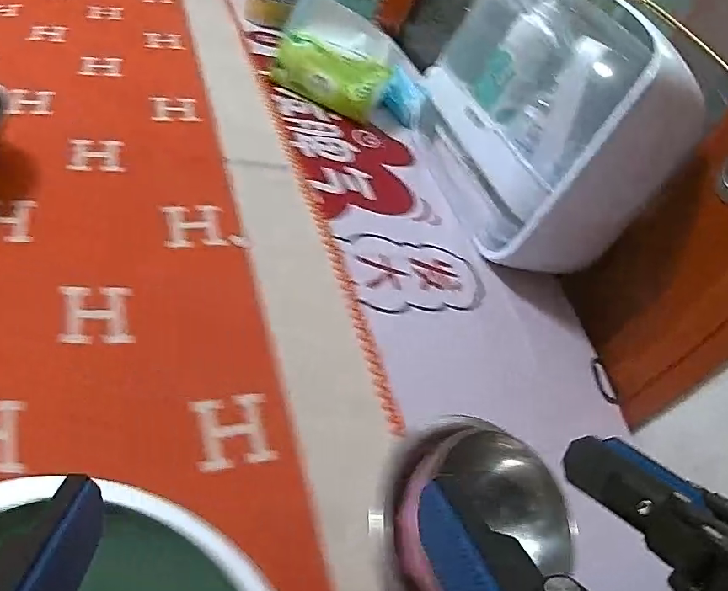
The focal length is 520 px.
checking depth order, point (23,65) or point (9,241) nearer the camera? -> Point (9,241).
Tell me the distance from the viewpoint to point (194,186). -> 16.4 in.
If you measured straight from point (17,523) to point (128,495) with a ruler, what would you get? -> 2.4 in.
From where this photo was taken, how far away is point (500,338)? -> 18.3 in.
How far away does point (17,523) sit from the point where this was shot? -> 7.3 in.
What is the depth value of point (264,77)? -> 23.5 in.
